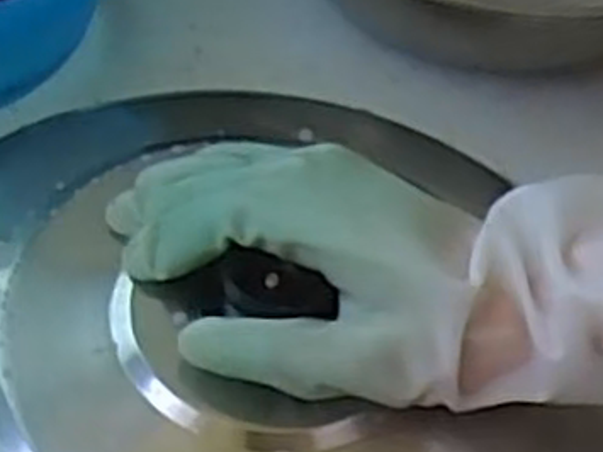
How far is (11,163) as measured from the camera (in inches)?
20.90

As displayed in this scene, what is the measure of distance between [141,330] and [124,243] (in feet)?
0.130

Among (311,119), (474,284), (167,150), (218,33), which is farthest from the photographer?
(218,33)

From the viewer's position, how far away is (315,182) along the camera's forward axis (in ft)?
1.355

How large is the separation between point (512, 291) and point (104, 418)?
145 mm

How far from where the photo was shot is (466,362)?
405 millimetres

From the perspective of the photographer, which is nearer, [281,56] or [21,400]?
[21,400]

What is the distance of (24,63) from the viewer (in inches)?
21.30

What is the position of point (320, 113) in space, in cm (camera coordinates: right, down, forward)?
(0.9, -5.5, 56.8)

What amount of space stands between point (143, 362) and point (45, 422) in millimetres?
40

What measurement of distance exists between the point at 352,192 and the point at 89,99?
8.55 inches

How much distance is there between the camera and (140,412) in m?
0.405

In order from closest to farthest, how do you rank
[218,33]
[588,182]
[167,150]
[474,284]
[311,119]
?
1. [474,284]
2. [588,182]
3. [167,150]
4. [311,119]
5. [218,33]

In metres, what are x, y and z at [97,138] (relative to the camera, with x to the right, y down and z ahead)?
(-0.094, -0.040, 0.532)

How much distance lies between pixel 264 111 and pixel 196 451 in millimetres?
211

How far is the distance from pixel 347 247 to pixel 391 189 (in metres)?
0.039

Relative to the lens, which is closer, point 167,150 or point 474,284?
point 474,284

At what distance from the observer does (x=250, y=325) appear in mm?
402

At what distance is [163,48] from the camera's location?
61.8cm

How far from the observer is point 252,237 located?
405 millimetres

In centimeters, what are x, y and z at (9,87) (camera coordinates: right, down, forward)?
(-14.1, -6.7, 55.2)

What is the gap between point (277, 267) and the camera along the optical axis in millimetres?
419

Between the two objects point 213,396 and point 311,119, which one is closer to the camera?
point 213,396
